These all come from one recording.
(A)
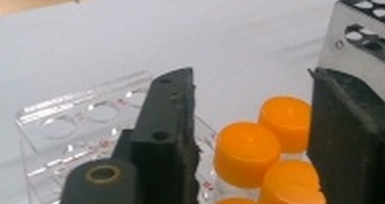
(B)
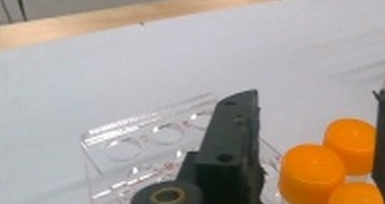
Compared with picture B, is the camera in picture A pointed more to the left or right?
right
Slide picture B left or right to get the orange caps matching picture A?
left
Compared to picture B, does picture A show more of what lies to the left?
no
